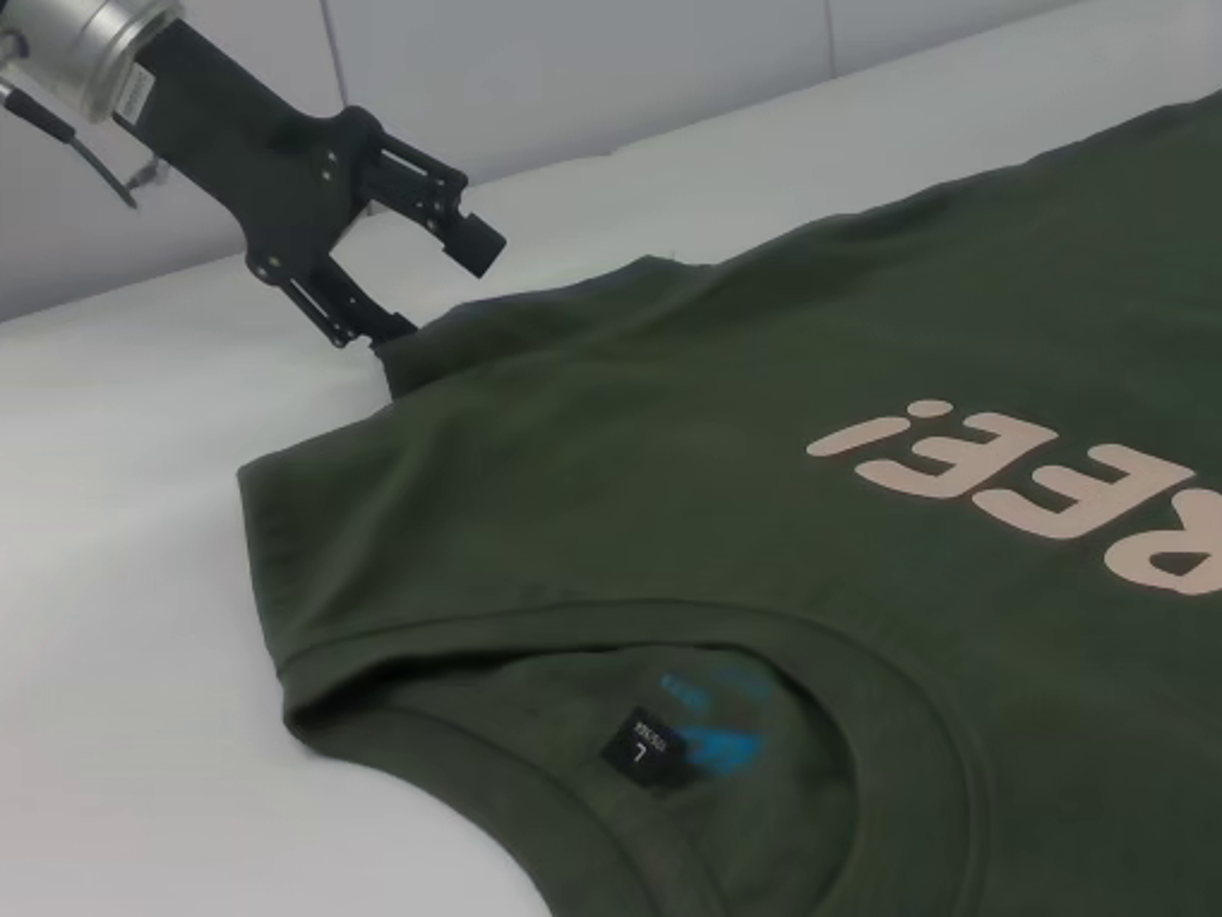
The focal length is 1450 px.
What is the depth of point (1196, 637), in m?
0.318
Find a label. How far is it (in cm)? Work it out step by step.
Position in the image: (644, 750)
Endpoints: (631, 778), (669, 728)
Apparent size = sqrt((669 - 631)**2 + (778 - 728)**2) = 63 px
Physical size ~ 1.4 cm
Distance from the camera = focal length * physical size / apparent size = 1450 * 1.4 / 63 = 32.2 cm
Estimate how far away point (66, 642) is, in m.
0.426
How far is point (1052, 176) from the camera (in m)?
0.696
